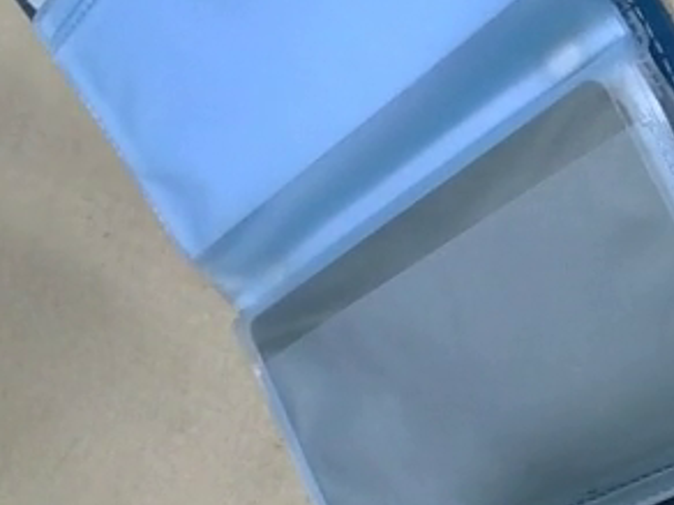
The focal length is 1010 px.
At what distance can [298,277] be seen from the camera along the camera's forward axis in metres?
0.19

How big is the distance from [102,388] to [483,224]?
12.4 cm

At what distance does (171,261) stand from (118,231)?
0.061 feet

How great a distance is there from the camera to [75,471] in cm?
25.9

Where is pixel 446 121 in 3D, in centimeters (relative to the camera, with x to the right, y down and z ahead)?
(1.8, -2.1, 16.2)

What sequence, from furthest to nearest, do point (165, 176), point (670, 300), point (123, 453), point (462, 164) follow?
1. point (123, 453)
2. point (165, 176)
3. point (462, 164)
4. point (670, 300)

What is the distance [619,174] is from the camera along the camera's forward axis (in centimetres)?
14.6

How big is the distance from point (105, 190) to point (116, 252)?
1.4cm

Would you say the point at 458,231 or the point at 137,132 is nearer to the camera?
the point at 458,231

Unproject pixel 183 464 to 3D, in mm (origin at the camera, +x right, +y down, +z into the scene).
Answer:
(-35, 49, 232)

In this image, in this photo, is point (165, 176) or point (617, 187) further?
point (165, 176)

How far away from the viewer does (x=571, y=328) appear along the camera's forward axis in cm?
15.2

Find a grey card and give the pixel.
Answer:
(525,347)

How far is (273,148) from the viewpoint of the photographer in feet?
0.59

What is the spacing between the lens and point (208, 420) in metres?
0.22

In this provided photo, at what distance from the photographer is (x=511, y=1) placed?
0.490 ft

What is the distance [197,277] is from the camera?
222mm

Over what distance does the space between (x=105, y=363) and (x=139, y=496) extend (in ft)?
0.11
